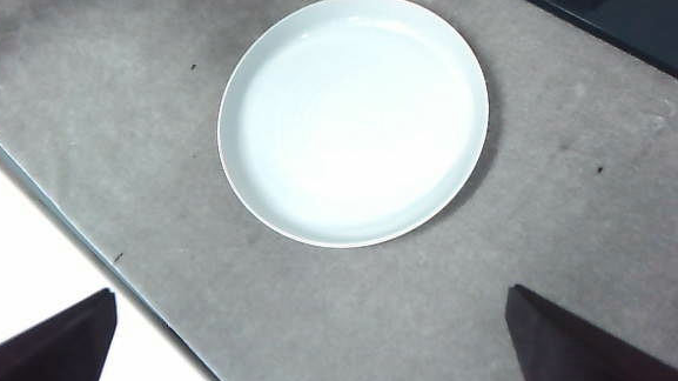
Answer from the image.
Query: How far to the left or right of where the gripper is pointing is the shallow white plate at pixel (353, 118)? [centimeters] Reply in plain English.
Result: Looks like 2.9 centimeters right.
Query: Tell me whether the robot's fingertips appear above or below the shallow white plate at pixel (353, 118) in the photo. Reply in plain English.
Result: In the photo, the robot's fingertips are below the shallow white plate at pixel (353, 118).
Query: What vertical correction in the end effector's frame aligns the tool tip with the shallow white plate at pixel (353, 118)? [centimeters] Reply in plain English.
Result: It's 2.5 centimeters down.
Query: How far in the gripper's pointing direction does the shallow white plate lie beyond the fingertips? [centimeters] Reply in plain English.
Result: Around 25.9 centimeters to go.
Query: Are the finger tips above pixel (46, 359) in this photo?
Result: Yes.
